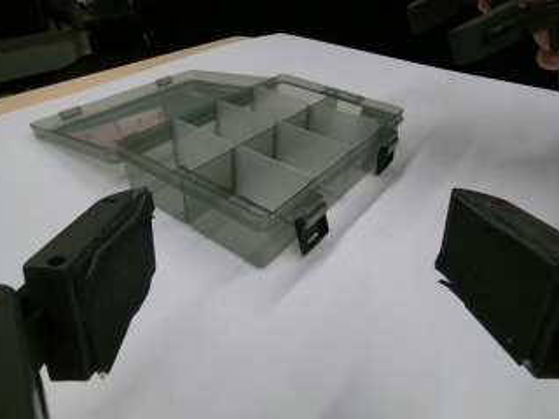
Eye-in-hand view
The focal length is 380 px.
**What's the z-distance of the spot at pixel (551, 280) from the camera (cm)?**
Approximately 7.1 centimeters

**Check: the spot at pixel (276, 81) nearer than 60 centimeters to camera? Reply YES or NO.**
YES

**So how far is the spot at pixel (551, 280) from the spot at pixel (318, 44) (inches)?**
Approximately 25.2 inches

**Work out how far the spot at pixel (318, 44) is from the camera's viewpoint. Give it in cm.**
Approximately 64.0 centimeters

